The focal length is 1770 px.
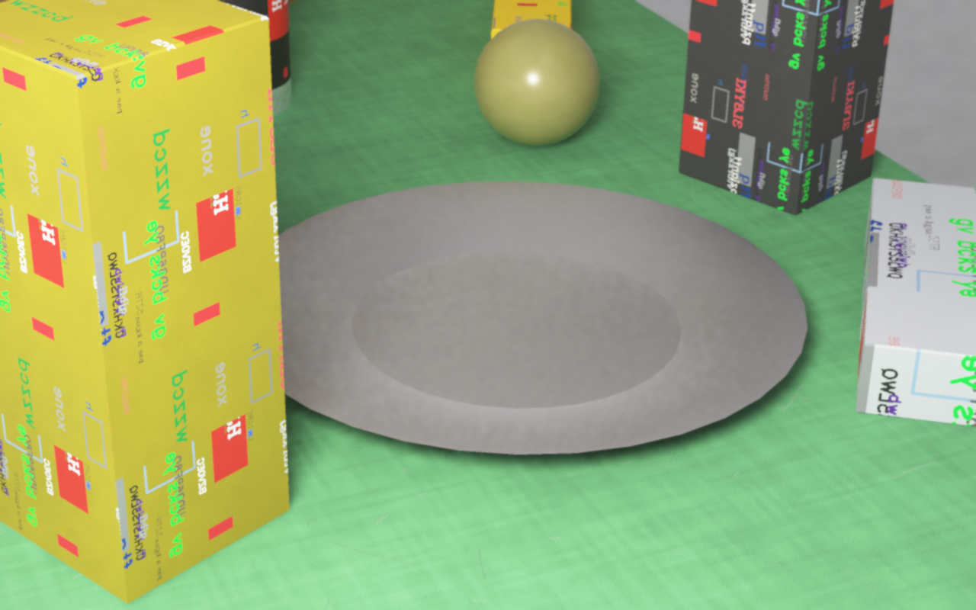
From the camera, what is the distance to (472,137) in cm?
95.6

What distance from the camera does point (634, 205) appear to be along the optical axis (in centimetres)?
84.6

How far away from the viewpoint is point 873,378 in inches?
27.60

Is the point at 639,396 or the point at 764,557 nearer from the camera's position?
the point at 764,557

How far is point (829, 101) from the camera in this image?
33.87 inches

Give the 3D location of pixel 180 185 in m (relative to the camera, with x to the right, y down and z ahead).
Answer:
(-0.095, -0.037, 0.549)

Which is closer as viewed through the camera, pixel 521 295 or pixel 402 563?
pixel 402 563

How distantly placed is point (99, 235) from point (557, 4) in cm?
54.4

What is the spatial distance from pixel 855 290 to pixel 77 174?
40.6 centimetres

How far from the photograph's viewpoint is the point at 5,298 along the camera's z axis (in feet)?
1.89

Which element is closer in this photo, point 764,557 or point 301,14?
point 764,557

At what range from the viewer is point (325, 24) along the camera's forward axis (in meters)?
1.12

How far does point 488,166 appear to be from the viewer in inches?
36.30

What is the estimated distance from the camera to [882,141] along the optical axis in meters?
2.79

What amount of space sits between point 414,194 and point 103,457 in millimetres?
314

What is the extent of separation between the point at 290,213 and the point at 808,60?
260 millimetres

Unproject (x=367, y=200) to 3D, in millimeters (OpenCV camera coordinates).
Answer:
(-58, -50, 843)
